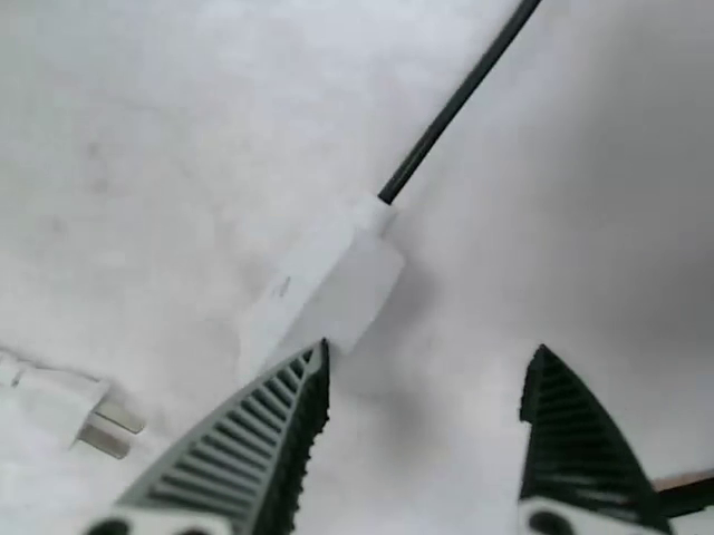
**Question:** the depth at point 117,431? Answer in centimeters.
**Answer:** 17.1

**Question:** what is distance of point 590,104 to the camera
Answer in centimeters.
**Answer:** 12.4

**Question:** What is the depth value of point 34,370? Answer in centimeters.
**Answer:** 16.2

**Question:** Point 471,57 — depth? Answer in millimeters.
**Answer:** 122

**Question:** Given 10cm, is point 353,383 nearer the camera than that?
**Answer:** no

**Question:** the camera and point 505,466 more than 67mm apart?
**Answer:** yes

